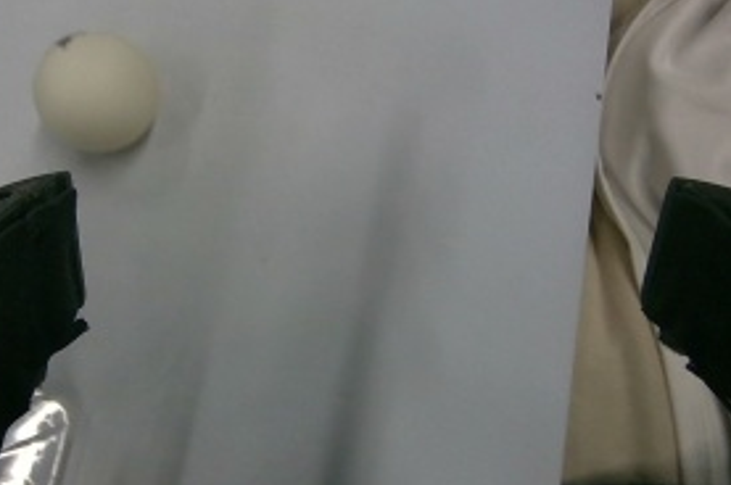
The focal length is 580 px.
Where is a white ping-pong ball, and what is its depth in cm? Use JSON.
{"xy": [96, 80], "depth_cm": 17.8}
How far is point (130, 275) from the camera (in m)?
0.200
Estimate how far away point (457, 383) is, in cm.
19.0
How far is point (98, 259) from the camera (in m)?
0.202
